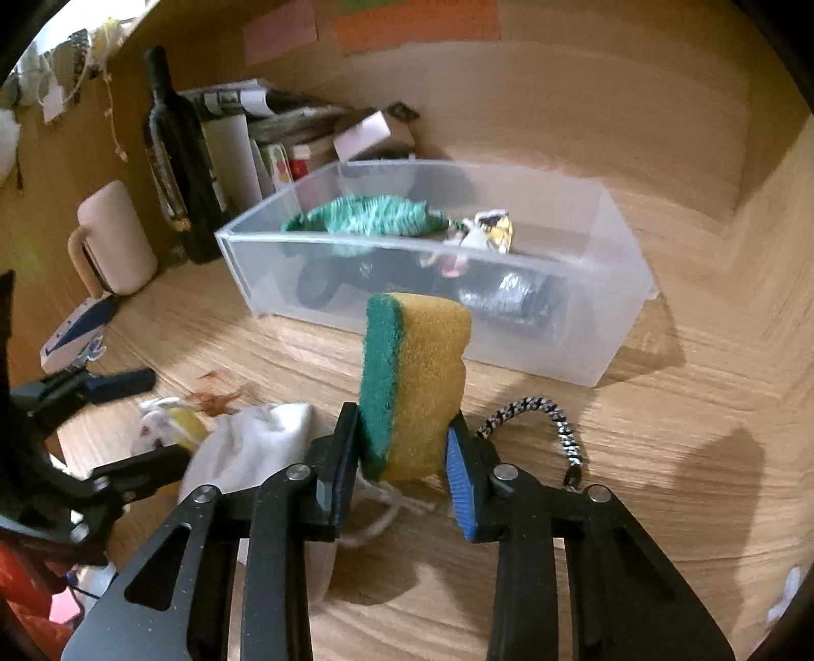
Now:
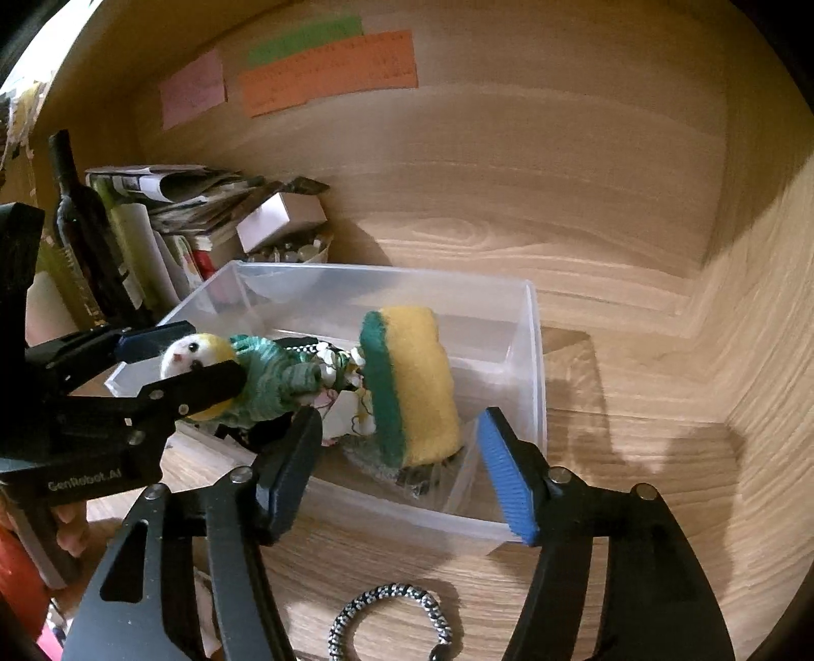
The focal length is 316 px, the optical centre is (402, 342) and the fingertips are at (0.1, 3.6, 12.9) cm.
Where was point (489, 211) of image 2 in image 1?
[560, 146]
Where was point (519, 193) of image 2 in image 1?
[586, 134]
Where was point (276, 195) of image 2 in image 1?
[376, 114]
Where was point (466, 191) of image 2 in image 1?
[541, 129]
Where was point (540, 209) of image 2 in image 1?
[602, 148]
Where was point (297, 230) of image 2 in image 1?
[389, 148]
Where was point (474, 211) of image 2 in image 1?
[548, 145]
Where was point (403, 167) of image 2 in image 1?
[487, 105]
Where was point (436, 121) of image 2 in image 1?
[517, 70]
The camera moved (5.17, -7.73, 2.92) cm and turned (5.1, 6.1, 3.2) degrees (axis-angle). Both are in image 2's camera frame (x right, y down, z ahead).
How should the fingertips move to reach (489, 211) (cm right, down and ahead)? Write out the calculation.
Same point in image 1: (560, 146)
Lens distortion: too large to triangulate
Depth ≈ 27.9 cm
Right of the camera ≈ 8.4 cm
Down from the camera ≈ -12.7 cm
Offset = (right, down, depth) - fingertips = (8.4, -12.7, 27.9) - (0.1, 3.6, 12.9) = (8.3, -16.3, 15.0) cm
Would closing now pinch that exact spot? no
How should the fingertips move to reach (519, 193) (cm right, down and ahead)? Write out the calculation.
Same point in image 1: (586, 134)
Lens distortion: too large to triangulate
Depth ≈ 25.8 cm
Right of the camera ≈ 11.0 cm
Down from the camera ≈ -13.9 cm
Offset = (right, down, depth) - fingertips = (11.0, -13.9, 25.8) - (0.1, 3.6, 12.9) = (10.9, -17.5, 12.9) cm
Would closing now pinch that exact spot? no
